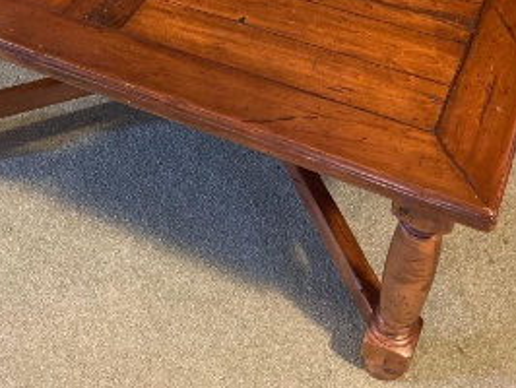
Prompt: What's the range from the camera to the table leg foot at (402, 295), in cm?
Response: roughly 160.7 centimetres

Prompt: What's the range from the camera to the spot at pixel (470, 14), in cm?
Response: roughly 157.4 centimetres

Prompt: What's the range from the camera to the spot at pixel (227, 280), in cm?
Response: roughly 185.5 centimetres

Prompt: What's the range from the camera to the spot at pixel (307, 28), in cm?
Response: roughly 155.9 centimetres

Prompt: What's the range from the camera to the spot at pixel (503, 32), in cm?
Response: roughly 154.5 centimetres

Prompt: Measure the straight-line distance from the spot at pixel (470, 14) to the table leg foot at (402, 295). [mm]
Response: roughly 397 millimetres

